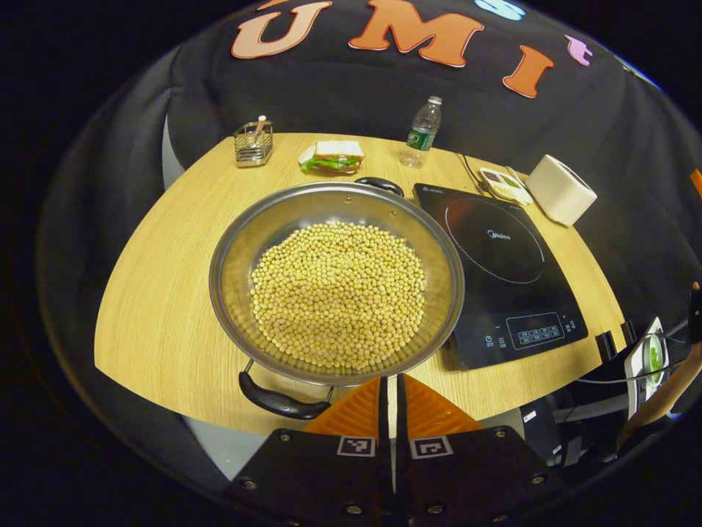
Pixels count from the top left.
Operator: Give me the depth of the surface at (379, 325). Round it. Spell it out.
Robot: twenty-four centimetres
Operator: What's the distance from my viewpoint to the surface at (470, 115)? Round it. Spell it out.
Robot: fifty-eight centimetres
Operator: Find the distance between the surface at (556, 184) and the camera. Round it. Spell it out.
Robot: thirty-nine centimetres
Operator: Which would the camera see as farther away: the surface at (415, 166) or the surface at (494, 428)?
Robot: the surface at (415, 166)
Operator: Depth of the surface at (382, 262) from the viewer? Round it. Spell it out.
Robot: twenty-nine centimetres
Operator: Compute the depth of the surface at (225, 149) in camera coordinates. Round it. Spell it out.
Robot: fifty-four centimetres
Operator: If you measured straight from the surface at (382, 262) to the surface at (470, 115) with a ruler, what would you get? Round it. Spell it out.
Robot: seventy-five centimetres
